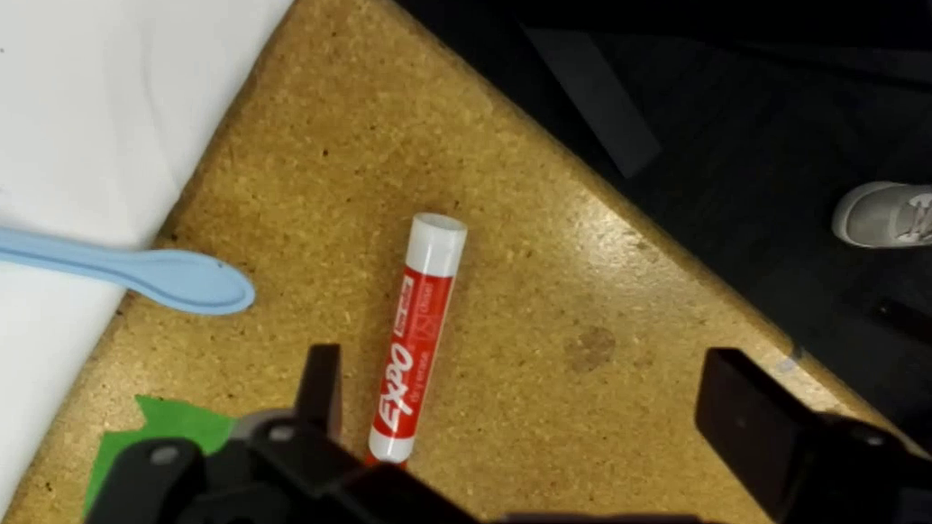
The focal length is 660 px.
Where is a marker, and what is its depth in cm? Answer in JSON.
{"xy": [439, 232], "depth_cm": 20.2}
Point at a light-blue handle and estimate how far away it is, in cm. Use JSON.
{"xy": [182, 279], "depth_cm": 19.9}
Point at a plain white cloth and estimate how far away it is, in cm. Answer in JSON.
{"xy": [34, 80], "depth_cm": 18.5}
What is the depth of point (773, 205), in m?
1.047
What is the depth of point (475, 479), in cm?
26.1
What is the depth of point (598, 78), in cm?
87.8
